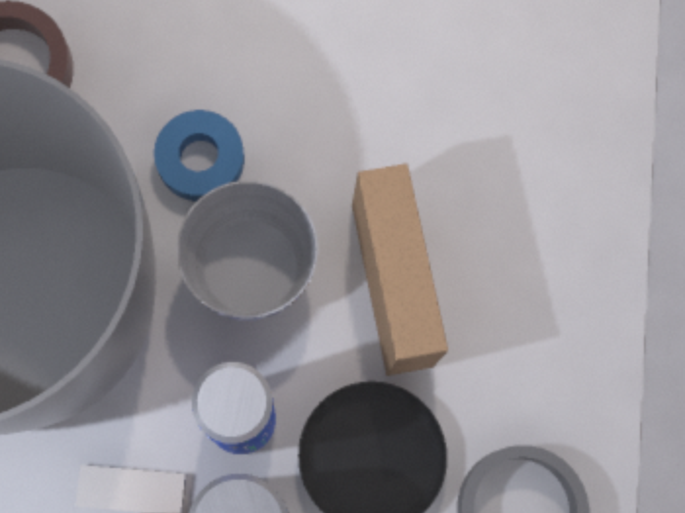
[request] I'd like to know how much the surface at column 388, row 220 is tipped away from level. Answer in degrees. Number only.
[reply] 0
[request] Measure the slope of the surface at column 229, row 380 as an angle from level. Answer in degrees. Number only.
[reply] 0
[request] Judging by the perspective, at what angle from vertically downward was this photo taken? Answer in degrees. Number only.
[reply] 14
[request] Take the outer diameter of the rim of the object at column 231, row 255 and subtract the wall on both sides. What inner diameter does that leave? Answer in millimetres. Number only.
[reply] 101
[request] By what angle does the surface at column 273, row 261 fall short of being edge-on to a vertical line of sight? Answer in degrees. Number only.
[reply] 90
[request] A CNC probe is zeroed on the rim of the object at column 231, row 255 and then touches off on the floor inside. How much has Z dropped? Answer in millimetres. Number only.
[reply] 58
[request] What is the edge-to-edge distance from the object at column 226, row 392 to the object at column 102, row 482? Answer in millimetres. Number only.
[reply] 32
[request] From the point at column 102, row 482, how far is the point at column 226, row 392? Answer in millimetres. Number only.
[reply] 166
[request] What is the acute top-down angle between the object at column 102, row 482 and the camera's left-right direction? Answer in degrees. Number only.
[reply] 4
